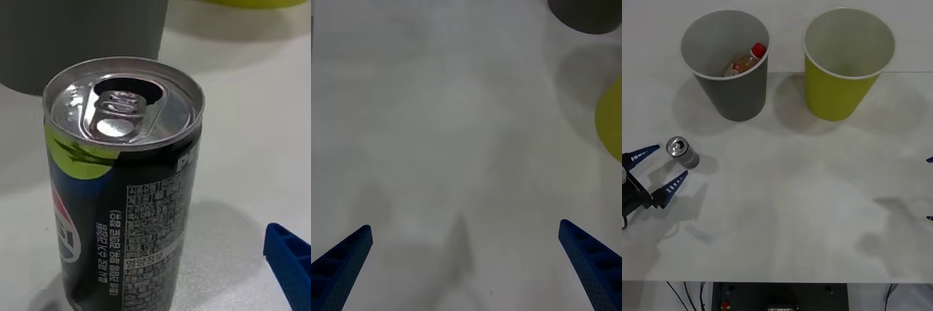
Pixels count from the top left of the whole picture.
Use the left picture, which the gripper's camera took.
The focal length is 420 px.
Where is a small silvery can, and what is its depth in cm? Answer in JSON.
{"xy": [124, 195], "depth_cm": 12.7}
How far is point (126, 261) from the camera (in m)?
0.147
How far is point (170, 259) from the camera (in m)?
0.159
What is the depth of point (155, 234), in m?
0.142
